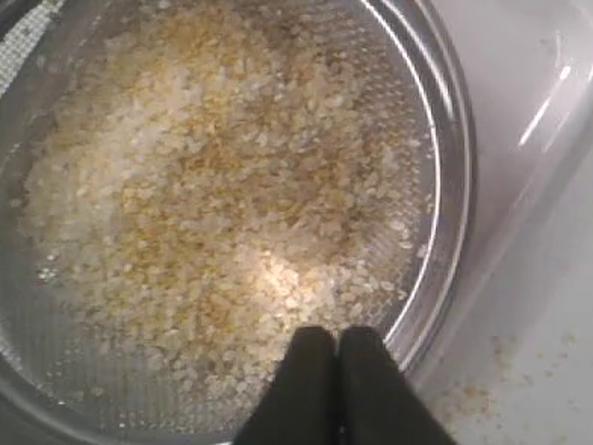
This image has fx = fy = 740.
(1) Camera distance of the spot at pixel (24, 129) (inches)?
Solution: Depth: 11.3in.
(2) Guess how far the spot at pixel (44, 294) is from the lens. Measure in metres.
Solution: That's 0.279m.
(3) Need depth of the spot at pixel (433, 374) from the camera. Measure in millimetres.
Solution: The depth is 286mm.
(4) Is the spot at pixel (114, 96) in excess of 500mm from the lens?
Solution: No
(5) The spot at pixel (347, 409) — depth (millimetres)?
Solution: I'd say 100mm.
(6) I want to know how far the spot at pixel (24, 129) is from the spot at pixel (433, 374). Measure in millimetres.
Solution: Looks like 182mm.
